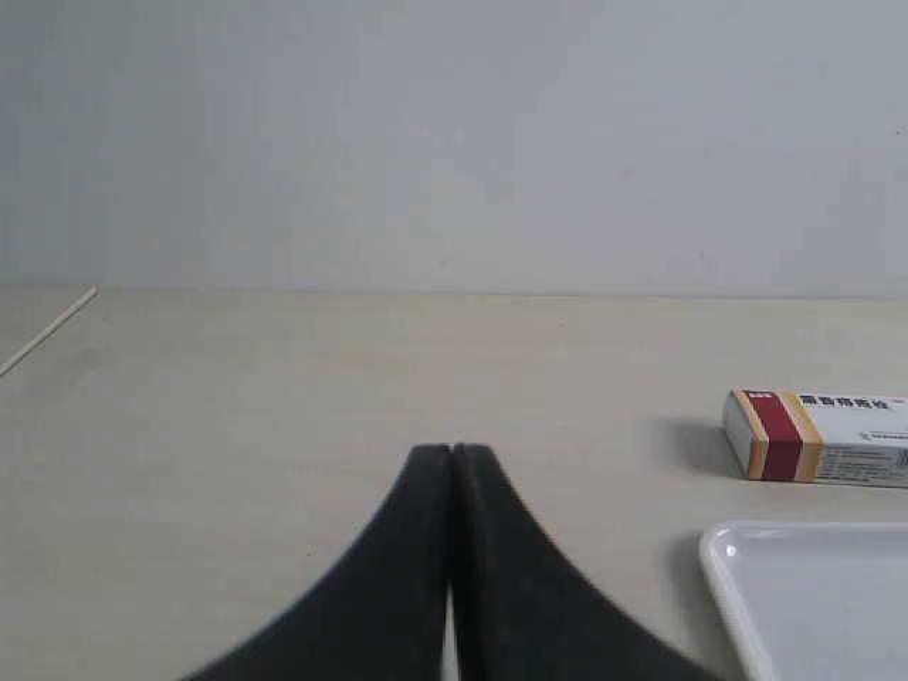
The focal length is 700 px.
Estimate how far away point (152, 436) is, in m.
0.501
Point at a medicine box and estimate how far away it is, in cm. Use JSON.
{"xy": [822, 439], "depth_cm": 44.3}
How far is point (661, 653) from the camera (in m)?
0.063
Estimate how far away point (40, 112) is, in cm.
64.7
